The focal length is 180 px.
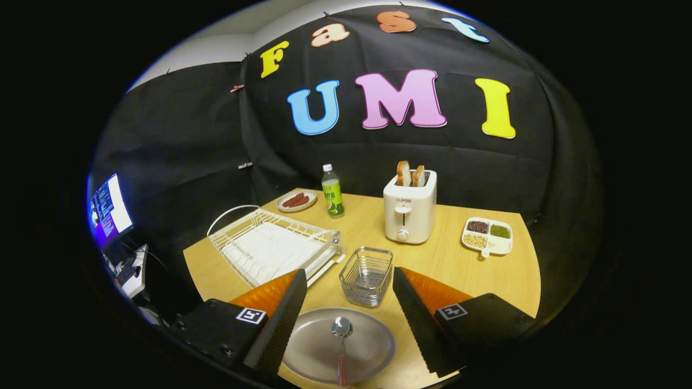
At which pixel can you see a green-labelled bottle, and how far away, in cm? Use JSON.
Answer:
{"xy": [332, 192], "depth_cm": 57.2}

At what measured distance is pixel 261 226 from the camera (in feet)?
1.98

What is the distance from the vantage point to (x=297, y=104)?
0.74 metres

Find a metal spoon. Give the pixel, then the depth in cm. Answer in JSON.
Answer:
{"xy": [341, 333], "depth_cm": 20.9}

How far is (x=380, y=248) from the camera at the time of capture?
1.438 ft

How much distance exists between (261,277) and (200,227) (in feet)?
2.89

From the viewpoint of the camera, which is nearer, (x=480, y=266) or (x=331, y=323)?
(x=331, y=323)

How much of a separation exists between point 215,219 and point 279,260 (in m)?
0.85

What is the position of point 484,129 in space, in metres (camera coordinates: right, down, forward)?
(0.499, -0.308, 0.464)

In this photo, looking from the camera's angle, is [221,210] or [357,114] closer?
[357,114]

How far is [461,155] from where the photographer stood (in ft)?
1.82

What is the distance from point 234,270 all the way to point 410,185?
575 mm

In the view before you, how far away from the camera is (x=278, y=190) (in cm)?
111.2

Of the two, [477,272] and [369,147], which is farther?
[369,147]

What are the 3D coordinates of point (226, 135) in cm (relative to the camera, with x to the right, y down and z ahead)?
(-81.8, -50.3, 87.3)

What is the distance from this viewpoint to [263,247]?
1.572 ft

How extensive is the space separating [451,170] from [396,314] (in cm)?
59.8

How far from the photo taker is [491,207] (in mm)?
579

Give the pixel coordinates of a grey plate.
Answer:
[324, 350]

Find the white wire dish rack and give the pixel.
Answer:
(271,245)

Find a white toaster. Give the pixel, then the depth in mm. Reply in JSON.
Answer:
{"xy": [410, 210], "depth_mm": 381}

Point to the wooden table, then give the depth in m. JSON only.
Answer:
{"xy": [475, 269], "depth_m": 0.296}

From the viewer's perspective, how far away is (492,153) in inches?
19.25
